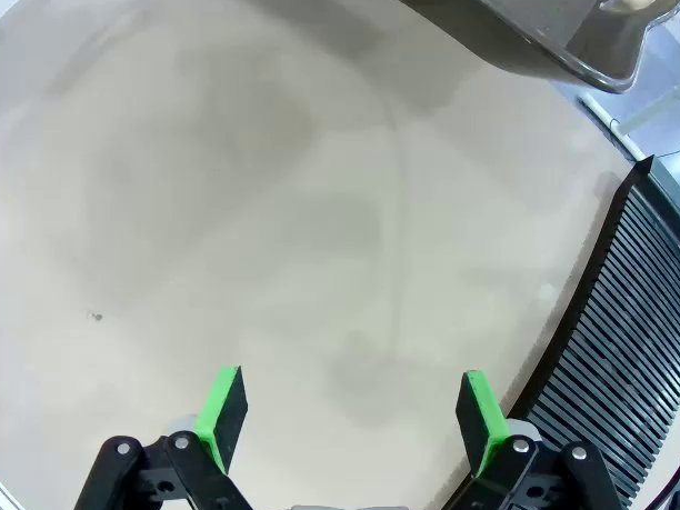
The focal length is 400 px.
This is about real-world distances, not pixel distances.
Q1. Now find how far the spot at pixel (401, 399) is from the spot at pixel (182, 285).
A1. 16.8 centimeters

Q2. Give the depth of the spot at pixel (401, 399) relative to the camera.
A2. 25.8 centimeters

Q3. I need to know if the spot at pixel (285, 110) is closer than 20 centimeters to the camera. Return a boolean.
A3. False

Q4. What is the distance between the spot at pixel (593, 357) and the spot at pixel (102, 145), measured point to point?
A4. 41.4 centimeters

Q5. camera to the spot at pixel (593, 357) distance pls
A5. 25.7 centimeters

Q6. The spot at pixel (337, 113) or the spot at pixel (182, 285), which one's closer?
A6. The spot at pixel (182, 285)

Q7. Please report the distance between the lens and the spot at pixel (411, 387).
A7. 26.0 centimeters

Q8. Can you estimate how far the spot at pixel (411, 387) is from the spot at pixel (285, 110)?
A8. 22.2 centimeters

